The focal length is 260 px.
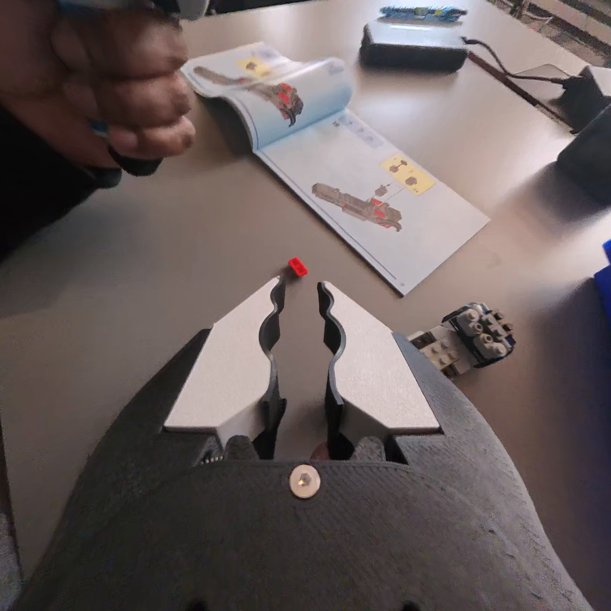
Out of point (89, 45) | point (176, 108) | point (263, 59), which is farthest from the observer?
point (263, 59)

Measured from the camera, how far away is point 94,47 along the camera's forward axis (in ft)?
0.370

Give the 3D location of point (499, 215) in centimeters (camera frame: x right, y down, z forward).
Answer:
(18.2, -8.5, 24.1)

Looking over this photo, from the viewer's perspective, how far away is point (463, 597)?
3.8 cm

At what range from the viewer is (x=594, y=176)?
0.834 ft

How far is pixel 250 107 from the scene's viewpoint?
228 millimetres

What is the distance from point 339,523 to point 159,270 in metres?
0.197

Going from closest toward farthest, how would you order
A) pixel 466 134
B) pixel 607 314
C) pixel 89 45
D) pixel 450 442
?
pixel 450 442
pixel 89 45
pixel 607 314
pixel 466 134

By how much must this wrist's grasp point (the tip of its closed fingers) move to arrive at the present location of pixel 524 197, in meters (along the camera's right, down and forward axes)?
(0.218, -0.092, 0.101)

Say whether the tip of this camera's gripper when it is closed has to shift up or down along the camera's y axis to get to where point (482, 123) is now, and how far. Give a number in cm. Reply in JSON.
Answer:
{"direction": "up", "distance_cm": 19.6}

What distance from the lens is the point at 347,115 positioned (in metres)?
0.282

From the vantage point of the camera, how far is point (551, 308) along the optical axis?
205 mm

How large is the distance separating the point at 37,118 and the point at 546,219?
1.277 ft

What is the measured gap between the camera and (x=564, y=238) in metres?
0.236

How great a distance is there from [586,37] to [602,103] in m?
3.811

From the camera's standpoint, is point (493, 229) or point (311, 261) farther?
point (493, 229)

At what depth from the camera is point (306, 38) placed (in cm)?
34.6

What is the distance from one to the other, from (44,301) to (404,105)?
396mm

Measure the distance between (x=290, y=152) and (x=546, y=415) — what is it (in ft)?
0.972

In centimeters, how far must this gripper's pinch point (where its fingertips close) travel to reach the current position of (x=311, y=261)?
5.7

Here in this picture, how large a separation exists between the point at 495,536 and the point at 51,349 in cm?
22.8

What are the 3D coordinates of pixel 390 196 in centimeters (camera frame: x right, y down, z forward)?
(7.9, -10.2, 23.9)

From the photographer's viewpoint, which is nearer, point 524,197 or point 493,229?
point 493,229

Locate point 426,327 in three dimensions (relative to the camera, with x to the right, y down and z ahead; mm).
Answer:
(90, 16, 190)

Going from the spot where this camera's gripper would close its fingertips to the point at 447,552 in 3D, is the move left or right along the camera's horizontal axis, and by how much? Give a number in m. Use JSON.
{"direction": "right", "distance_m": 0.025}

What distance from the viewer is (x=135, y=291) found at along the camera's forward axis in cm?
18.4

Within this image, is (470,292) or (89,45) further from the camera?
(470,292)
